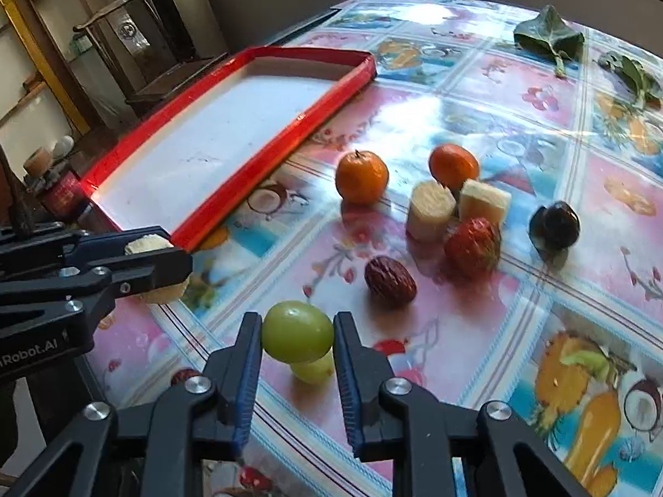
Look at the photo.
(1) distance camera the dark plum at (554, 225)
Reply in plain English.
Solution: The distance between the camera and the dark plum at (554, 225) comes out to 5.8 inches.
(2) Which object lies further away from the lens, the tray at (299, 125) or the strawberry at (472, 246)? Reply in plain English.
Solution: From the camera's viewpoint, the farther of the tray at (299, 125) and the strawberry at (472, 246) is the tray.
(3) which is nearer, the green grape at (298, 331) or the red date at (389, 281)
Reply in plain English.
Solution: Between the green grape at (298, 331) and the red date at (389, 281), the one more in the foreground is the green grape.
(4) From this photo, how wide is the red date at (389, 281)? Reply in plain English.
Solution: In reality, the red date at (389, 281) is 0.8 inches wide.
